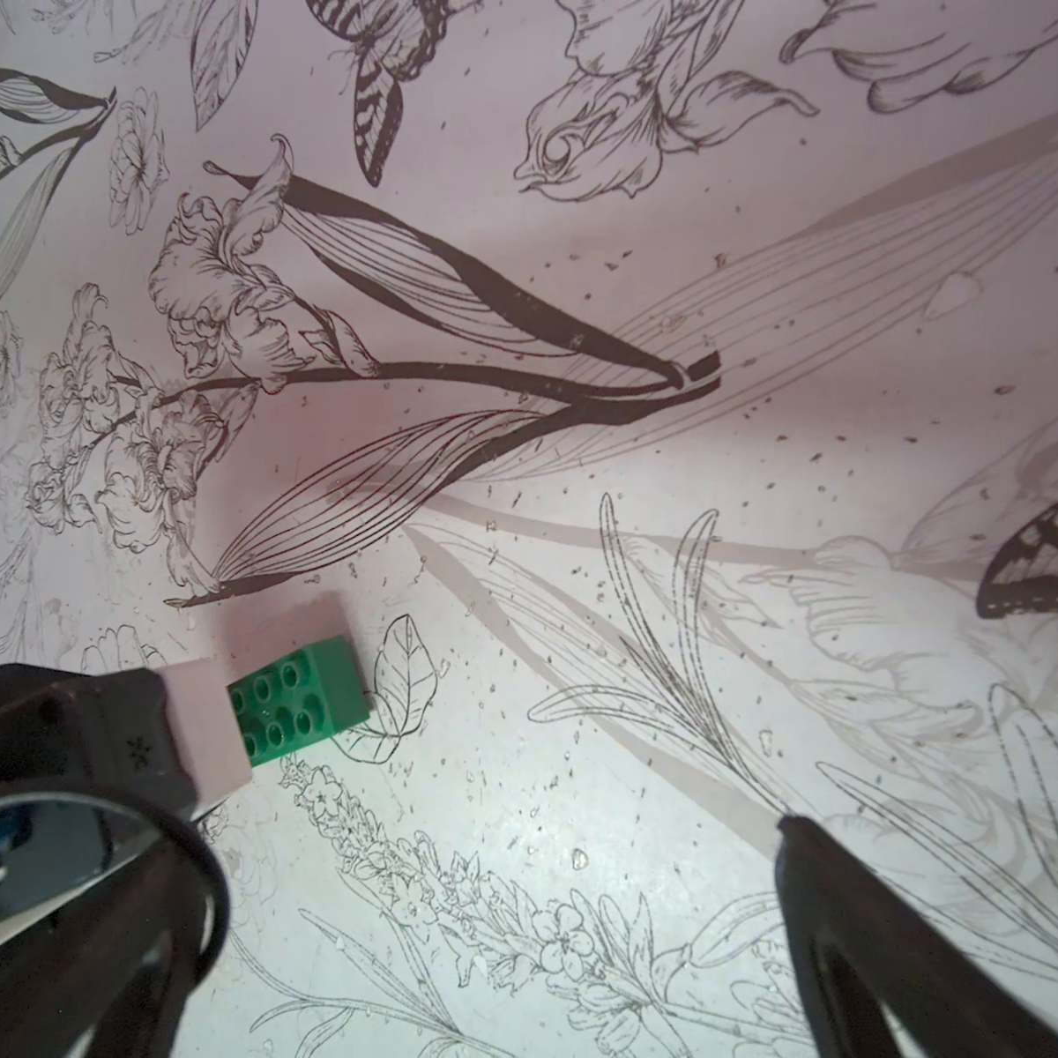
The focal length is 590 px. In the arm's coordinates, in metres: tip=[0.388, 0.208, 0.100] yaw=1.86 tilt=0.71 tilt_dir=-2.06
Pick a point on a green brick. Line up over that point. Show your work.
Green brick: at (297, 703)
Where the gripper would land: (658, 709)
Gap right in the image ≈ -0.126 m
Gap up in the image ≈ -0.012 m
Image right, in the arm's axes = (cos(yaw), sin(yaw)) = (cos(1.86), sin(1.86)) = (-0.285, 0.958)
Image up, in the arm's axes = (-sin(yaw), cos(yaw)) = (-0.958, -0.285)
Move = gap right * image right + gap up * image up = -0.126 * (-0.285, 0.958) + (-0.012) * (-0.958, -0.285) = (0.047, -0.117) m
New position = tip + move = (0.388, 0.208) + (0.047, -0.117) = (0.435, 0.091) m
Distance to move = sqrt(0.047^2 + (-0.117)^2) = 0.126 m
Already lined up (within 0.02 m)? 0.126 >= 0.02, so no
